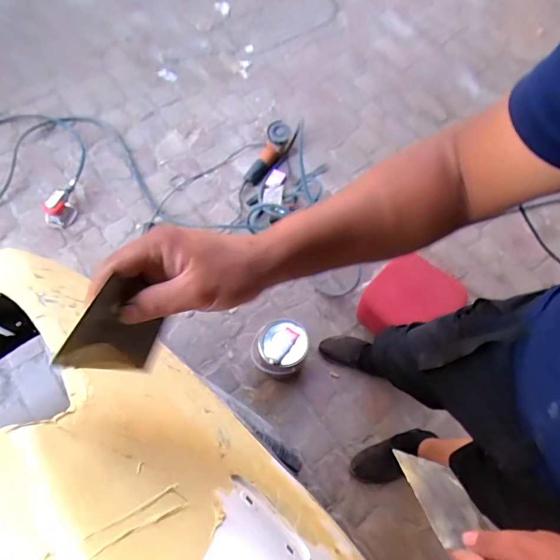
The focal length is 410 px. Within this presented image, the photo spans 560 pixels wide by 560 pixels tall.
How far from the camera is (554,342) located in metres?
0.38

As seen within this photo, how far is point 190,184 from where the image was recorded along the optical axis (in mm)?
1676

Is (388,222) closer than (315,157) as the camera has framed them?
Yes

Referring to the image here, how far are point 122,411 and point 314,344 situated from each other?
3.356ft

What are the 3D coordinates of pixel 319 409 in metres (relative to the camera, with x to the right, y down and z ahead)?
(0.128, 0.420, 1.327)

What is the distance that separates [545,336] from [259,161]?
4.531 ft

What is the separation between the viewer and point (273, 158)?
5.495 feet

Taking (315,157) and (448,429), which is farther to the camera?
(315,157)

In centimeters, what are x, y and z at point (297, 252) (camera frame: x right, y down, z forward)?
(1.6, -2.5, 36.5)

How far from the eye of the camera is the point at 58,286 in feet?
2.00

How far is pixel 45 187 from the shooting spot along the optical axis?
67.69 inches

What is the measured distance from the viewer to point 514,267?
150.6cm

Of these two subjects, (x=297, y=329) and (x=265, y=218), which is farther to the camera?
(x=265, y=218)

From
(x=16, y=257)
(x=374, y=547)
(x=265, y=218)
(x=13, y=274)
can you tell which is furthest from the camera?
(x=265, y=218)

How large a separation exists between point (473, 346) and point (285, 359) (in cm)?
69.9

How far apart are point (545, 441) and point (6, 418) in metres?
1.50

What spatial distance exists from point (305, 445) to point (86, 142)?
1.54m

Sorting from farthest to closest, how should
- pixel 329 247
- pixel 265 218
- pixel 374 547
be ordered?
pixel 265 218 > pixel 374 547 > pixel 329 247

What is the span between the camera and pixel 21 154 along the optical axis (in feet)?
5.77

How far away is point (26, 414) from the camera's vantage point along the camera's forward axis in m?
1.36

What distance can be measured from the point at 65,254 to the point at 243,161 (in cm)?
77.9

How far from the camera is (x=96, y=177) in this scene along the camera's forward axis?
66.80 inches

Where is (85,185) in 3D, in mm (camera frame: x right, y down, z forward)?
(-797, -386, 1685)
